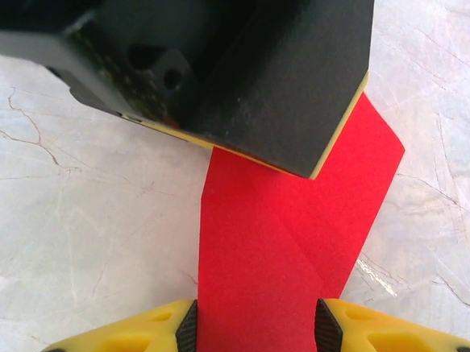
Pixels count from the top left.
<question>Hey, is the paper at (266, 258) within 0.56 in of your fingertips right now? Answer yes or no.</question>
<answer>No.</answer>
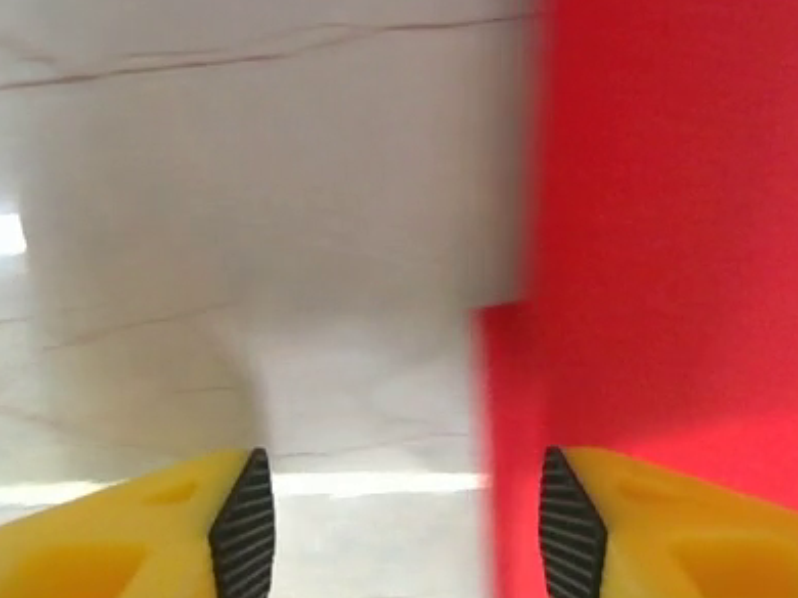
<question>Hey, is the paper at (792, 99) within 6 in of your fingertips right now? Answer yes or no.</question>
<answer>Yes.</answer>
